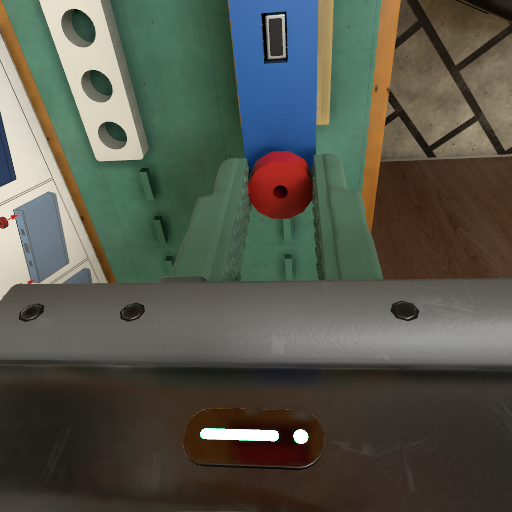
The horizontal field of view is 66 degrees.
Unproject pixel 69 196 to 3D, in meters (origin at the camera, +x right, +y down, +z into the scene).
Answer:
(-0.153, -0.049, 0.324)

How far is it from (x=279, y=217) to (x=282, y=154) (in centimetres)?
2.5

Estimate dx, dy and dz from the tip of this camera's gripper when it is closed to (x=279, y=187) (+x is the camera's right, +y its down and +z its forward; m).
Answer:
(-0.001, 0.004, 0.000)

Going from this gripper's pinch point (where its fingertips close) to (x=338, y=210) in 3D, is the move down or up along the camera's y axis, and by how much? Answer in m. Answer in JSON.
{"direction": "down", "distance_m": 0.018}

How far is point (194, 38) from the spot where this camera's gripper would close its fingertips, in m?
0.144

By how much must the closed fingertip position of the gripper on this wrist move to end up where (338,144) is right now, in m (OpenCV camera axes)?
(0.049, -0.049, 0.123)

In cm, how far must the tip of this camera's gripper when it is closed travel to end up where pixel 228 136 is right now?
14.0

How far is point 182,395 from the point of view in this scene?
60 mm

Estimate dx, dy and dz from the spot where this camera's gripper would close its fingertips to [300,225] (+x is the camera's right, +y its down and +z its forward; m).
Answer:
(0.027, 0.006, 0.170)

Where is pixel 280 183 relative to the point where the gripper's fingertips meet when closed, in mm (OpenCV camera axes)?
(-1, 4, -11)

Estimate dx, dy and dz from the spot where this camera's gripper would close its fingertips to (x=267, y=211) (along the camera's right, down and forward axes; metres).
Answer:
(-0.006, 0.014, -0.002)

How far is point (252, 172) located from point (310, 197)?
0.024m

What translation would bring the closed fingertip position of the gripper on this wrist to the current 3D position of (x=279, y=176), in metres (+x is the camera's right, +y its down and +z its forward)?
(-0.001, 0.002, -0.012)

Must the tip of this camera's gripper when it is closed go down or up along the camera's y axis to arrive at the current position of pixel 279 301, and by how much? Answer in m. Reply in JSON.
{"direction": "down", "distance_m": 0.040}

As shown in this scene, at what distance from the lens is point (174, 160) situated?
0.301 m

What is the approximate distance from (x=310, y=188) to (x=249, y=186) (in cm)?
2.3

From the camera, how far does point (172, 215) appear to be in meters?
0.333

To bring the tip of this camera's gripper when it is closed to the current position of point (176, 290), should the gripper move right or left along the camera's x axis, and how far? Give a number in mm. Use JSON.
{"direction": "left", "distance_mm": 26}

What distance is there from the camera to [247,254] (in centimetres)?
35.4

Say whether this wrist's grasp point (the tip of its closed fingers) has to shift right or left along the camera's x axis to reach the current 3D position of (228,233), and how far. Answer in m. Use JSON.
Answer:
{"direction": "left", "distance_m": 0.018}
